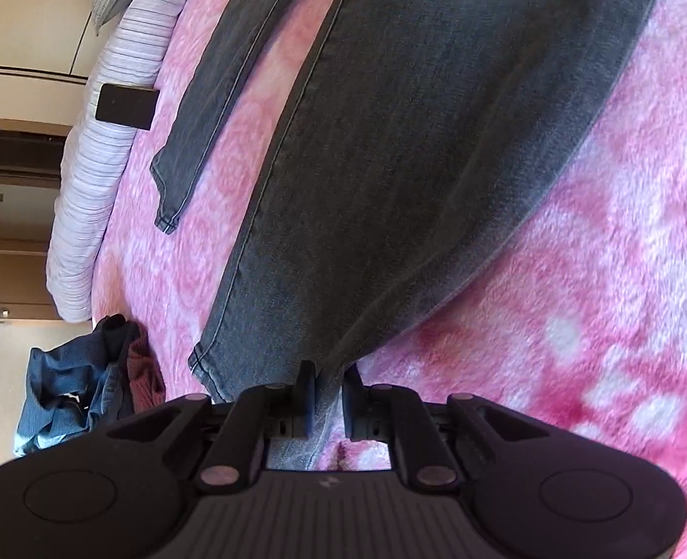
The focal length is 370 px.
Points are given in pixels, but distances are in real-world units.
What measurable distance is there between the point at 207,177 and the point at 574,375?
0.31 metres

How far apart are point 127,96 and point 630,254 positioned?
0.71 metres

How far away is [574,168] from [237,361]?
222mm

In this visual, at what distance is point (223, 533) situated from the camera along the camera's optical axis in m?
0.04

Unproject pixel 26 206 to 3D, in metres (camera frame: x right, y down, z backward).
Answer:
(-2.120, -0.517, -1.731)

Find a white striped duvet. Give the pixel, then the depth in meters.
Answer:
(88, 188), 0.597 meters

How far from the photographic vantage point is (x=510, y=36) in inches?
4.10

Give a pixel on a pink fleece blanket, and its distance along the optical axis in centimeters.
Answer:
(608, 287), 8.5 centimeters

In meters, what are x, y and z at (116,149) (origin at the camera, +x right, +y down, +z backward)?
(-0.436, -0.256, -0.576)

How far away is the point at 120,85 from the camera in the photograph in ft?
1.67

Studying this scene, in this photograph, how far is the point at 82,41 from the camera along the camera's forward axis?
3.692 ft

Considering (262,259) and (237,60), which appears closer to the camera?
(262,259)

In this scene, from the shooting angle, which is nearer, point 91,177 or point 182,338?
point 182,338

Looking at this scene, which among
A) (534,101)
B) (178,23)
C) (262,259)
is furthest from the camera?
(178,23)

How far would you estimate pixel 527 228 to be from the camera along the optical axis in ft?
0.35

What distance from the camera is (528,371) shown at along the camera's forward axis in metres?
0.10

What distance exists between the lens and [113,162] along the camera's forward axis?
23.26 inches

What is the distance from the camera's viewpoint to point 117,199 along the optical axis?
2.069 ft

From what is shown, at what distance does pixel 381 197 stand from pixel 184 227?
257 mm
